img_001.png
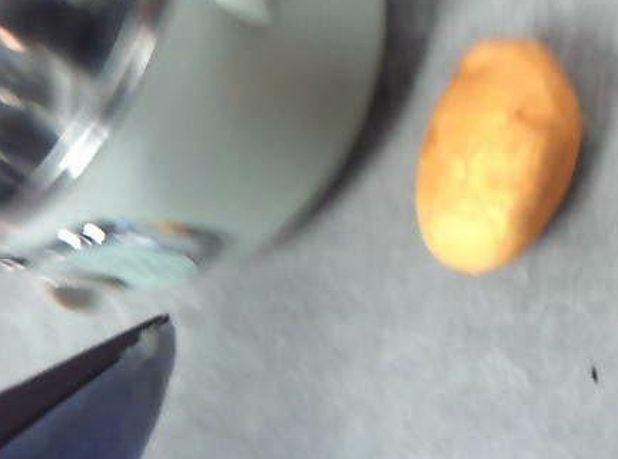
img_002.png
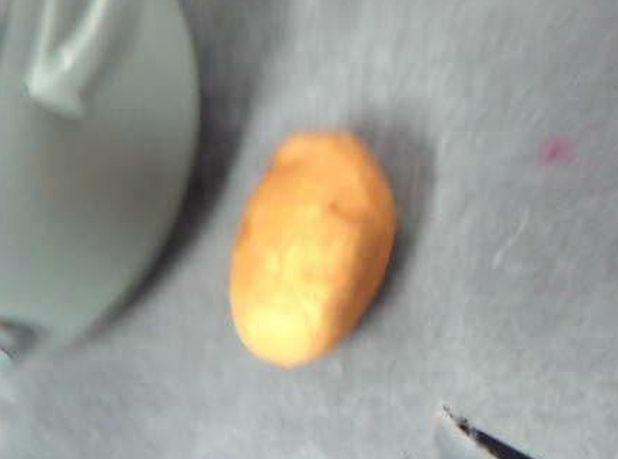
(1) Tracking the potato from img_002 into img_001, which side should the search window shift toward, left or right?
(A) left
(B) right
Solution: B
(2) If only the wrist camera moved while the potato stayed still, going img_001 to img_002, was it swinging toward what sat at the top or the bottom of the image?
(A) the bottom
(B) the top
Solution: B
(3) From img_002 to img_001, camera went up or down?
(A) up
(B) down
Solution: B
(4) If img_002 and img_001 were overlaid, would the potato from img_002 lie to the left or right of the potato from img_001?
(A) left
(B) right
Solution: A
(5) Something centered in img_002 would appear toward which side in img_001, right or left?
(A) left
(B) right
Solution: B
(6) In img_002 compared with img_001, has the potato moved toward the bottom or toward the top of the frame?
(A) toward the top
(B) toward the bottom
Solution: B
